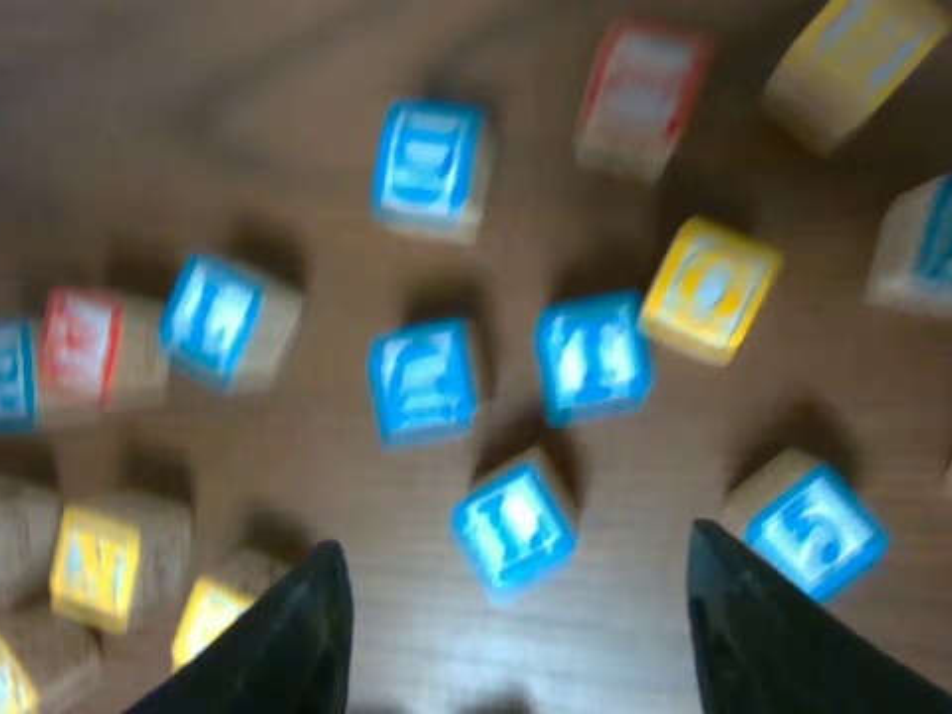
**Question:** Sweeping left in the camera image, does the gripper travel toward or away from the airplane-sided cube at (796, 514)?
**Answer:** away from

**Question:** Hit the airplane-sided cube at (796, 514) sideways toward the nearest side edge of the frame. Which way is that, right or left?
**Answer:** right

